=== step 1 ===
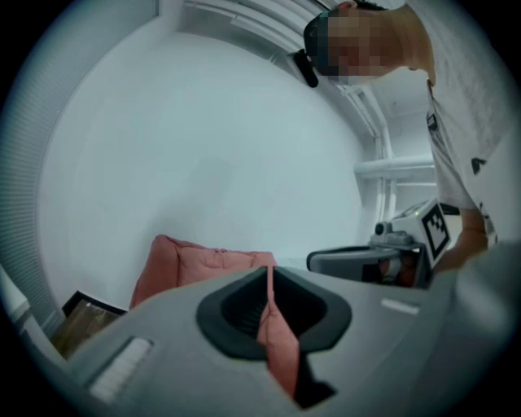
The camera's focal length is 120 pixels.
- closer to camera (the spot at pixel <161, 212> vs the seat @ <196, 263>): The seat @ <196, 263>
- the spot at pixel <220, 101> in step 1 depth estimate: 73.3 cm
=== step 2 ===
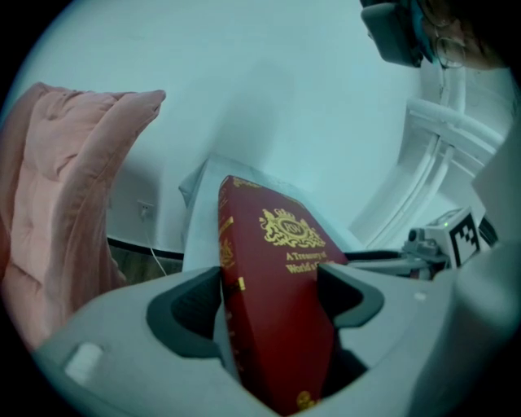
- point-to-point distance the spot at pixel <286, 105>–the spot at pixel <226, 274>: 57.6 cm
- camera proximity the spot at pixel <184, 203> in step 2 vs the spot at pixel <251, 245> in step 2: The spot at pixel <251, 245> in step 2
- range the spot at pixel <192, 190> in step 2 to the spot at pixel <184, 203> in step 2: 8.1 cm
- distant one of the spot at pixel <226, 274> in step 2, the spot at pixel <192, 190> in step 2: The spot at pixel <192, 190> in step 2
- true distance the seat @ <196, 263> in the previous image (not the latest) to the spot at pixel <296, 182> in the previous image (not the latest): 98.5 cm
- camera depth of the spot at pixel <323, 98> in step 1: 125.0 cm
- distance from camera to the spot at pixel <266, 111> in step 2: 40.3 cm
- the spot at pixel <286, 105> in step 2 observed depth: 40.7 cm
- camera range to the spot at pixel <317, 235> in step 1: 127.0 cm
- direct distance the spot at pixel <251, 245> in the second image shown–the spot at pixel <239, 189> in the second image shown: 7.0 cm
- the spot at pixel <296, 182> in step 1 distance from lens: 108.5 cm
